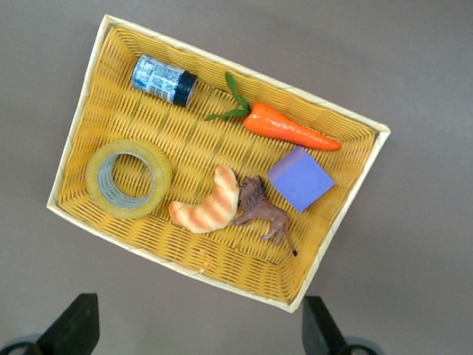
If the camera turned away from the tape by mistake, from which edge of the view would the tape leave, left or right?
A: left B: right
A: left
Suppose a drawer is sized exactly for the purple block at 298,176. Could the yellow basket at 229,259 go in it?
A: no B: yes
A: no
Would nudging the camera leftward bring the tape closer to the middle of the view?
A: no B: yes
B: yes
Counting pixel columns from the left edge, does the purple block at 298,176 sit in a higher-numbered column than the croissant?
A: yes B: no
A: yes
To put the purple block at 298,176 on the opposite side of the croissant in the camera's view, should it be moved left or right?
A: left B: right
A: left
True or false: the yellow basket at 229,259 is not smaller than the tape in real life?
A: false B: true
B: true
